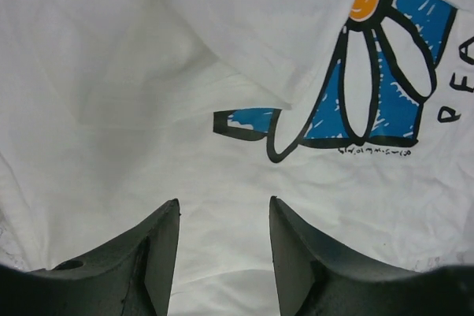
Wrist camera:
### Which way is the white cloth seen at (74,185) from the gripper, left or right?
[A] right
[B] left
B

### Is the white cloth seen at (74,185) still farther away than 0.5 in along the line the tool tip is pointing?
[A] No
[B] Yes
B

